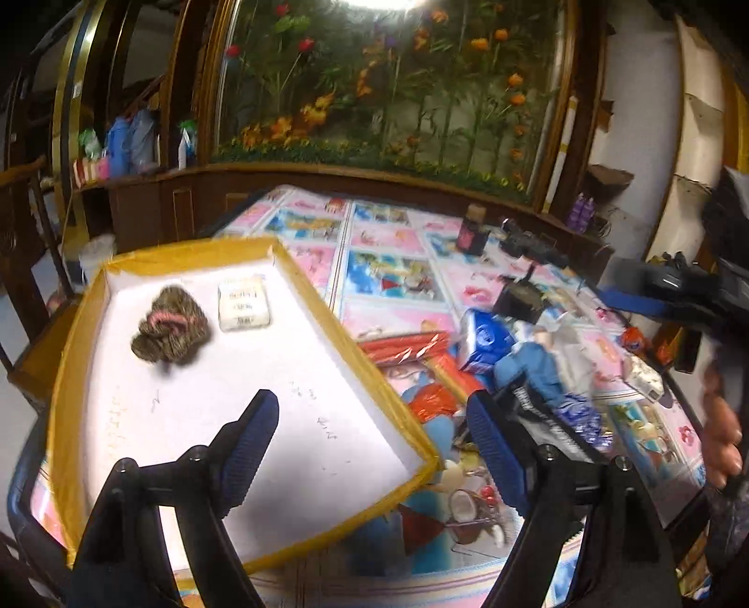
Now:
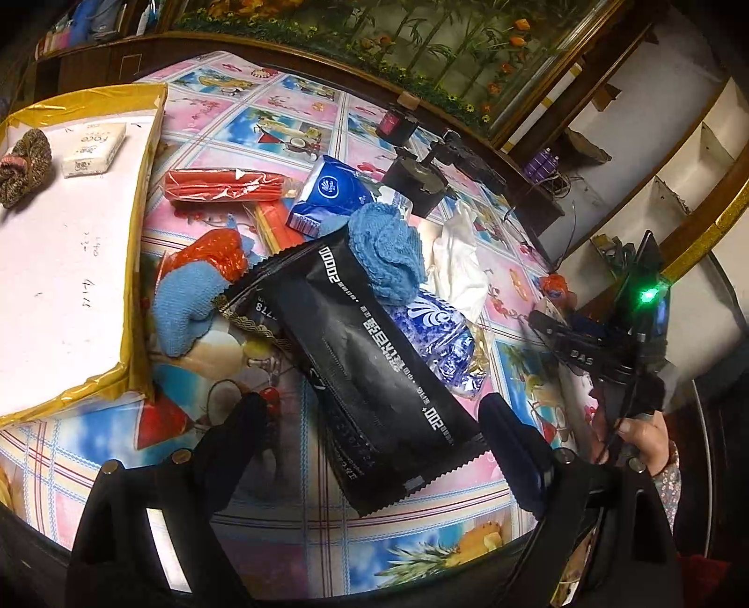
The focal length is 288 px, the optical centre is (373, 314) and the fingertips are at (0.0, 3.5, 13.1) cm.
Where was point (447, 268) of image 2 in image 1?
[567, 367]
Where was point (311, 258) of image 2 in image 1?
[509, 398]
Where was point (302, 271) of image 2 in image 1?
[508, 408]
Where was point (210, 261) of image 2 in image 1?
[444, 413]
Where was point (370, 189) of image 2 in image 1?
[509, 327]
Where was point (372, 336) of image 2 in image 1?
[557, 435]
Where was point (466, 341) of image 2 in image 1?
[597, 416]
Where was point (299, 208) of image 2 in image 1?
[473, 358]
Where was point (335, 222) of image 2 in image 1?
[508, 365]
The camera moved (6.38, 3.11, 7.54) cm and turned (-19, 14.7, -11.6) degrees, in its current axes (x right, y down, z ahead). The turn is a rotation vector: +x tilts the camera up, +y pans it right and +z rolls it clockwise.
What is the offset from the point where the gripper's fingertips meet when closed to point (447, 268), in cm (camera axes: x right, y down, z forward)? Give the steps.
Same point in image 1: (567, 367)
Lens distortion: too large to triangulate
Estimated depth ≈ 20.5 cm
Right of the camera ≈ 5.5 cm
Down from the camera ≈ -3.4 cm
From the fingertips = (right, down, depth) - fingertips = (5.5, -3.4, 20.5) - (0.0, 3.5, 13.1) = (5.5, -6.9, 7.4) cm
If I closed now, would that point be between the fingertips? no
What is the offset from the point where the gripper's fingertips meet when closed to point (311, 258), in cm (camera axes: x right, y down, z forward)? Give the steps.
Same point in image 1: (509, 398)
Lens distortion: too large to triangulate
Estimated depth ≈ 12.1 cm
Right of the camera = (x - centre x) × depth / focal length = (311 - 373) × 12.1 / 288 = -2.6 cm
Down from the camera = (y - centre y) × depth / focal length = (258 - 314) × 12.1 / 288 = -2.4 cm
From the fingertips = (right, down, depth) - fingertips = (-2.6, -2.4, 12.1) - (0.0, 3.5, 13.1) = (-2.6, -5.9, -1.0) cm
If I closed now, would that point be between the fingertips? no
